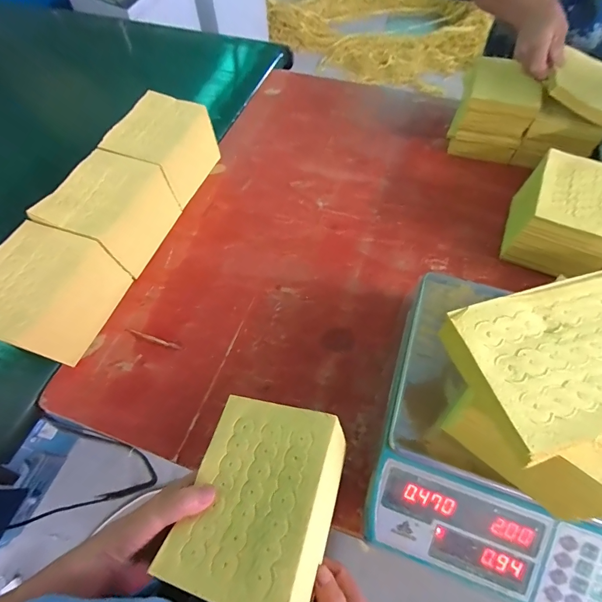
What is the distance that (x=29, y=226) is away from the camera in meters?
0.49

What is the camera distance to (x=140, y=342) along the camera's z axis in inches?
20.72

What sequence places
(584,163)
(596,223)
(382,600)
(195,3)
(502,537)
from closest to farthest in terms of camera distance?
(502,537) < (596,223) < (584,163) < (382,600) < (195,3)

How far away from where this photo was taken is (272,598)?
0.835ft

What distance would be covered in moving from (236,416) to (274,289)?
0.25 m

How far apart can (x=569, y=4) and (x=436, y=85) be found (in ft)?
6.02

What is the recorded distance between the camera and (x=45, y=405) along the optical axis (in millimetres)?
486

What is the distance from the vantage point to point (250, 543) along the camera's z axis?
0.28m

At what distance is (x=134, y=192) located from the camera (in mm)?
550

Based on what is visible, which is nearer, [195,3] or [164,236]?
[164,236]

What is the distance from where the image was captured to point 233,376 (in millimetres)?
497

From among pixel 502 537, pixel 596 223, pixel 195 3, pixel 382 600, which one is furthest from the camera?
pixel 195 3

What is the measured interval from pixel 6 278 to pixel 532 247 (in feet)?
2.39

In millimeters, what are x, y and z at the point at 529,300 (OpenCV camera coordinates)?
(197, -1, 302)

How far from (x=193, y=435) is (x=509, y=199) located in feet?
2.20

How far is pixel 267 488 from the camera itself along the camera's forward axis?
1.014 feet

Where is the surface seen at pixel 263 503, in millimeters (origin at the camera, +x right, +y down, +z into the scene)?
(-32, 174, 301)

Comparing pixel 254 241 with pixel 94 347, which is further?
pixel 254 241

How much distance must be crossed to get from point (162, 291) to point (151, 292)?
0.02m

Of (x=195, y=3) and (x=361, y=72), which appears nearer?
(x=195, y=3)

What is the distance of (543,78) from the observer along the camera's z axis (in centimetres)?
62.2

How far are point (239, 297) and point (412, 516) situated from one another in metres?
0.38

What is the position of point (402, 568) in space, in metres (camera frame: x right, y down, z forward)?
(0.338, 0.891, 1.167)
